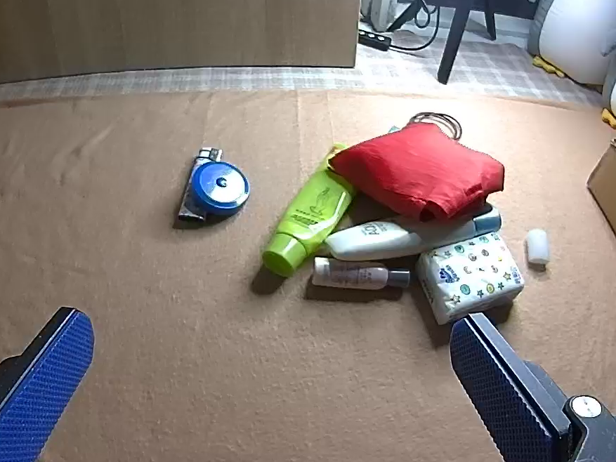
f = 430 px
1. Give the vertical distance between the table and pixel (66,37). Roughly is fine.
Roughly 52 millimetres
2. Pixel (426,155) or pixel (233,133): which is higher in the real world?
Pixel (426,155)
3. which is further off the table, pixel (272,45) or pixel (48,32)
Pixel (48,32)
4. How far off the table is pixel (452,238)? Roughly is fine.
Roughly 30 millimetres
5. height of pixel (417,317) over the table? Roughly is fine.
Roughly 0 millimetres
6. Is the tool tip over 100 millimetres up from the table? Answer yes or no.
Yes
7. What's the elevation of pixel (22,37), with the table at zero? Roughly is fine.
Roughly 60 millimetres
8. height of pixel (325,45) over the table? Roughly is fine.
Roughly 26 millimetres
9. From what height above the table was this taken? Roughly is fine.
Roughly 284 millimetres
